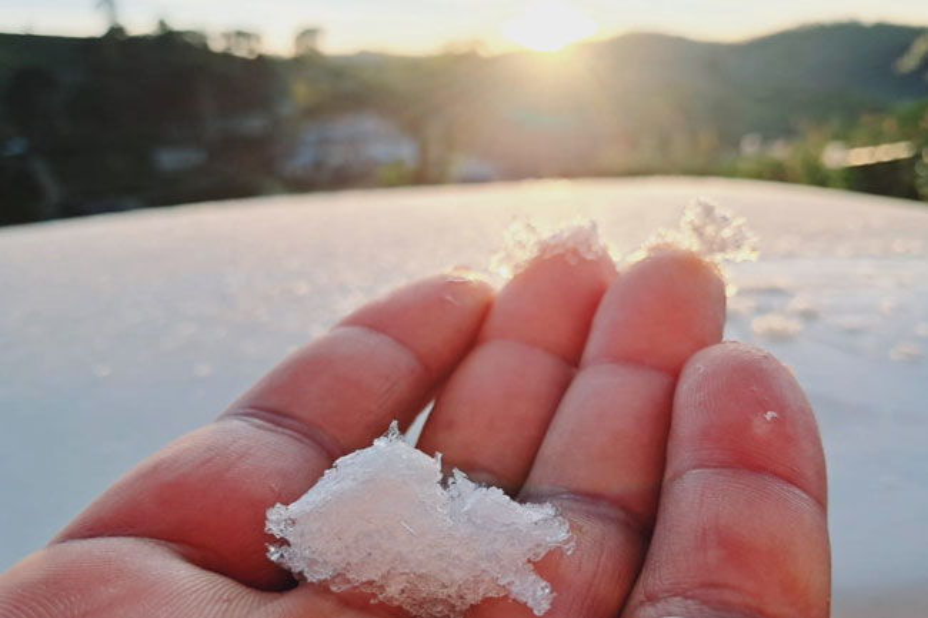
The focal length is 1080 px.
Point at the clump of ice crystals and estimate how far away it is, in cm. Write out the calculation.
Location: (546, 244)
Opposite edges: (491, 259), (598, 237)
Size in the image = √((598 − 491)² + (259 − 237)²) = 109 px
Actual size ≈ 1.4 cm
Depth = focal length × actual size ÷ size in the image = 1080 × 1.4 ÷ 109 = 13.9 cm
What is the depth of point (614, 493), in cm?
10.9
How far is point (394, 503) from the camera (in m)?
0.099
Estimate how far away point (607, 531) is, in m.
0.105
